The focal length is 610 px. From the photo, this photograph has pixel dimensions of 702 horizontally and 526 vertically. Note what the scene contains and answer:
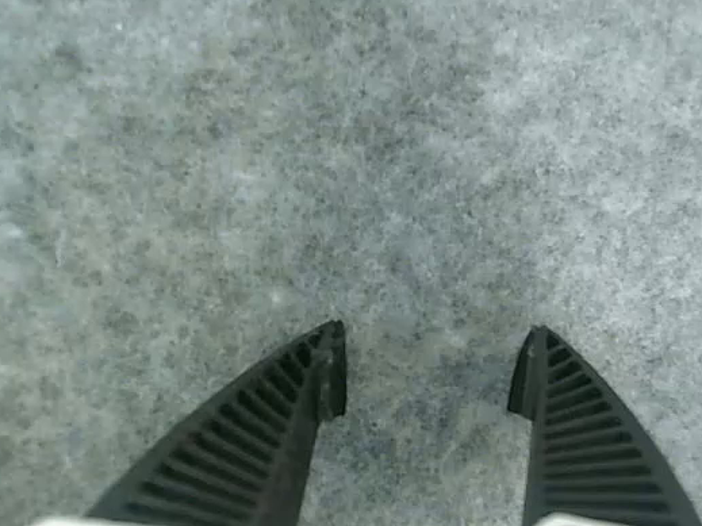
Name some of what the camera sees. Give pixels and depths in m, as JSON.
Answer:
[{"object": "table", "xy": [392, 84], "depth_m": 0.130}]

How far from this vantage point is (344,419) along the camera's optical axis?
0.412 ft

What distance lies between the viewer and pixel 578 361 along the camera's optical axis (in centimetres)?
11.1

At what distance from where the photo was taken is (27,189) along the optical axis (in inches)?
4.76

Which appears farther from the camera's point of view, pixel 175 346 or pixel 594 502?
pixel 175 346

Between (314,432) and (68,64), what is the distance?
0.085 m

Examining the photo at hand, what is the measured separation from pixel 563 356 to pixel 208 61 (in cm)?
9.2

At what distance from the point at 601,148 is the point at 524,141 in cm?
1.8

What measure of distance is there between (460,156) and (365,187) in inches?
0.87

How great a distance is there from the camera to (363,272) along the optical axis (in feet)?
0.418

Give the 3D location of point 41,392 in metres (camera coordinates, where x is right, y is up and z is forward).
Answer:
(-0.058, -0.024, 0.119)

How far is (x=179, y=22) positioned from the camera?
0.412ft

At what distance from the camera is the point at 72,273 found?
0.121 metres

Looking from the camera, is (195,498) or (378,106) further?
(378,106)

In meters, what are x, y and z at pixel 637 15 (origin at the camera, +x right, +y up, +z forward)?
(0.067, 0.058, 0.137)

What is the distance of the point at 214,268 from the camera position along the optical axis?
12.4 cm

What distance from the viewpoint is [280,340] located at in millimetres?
125
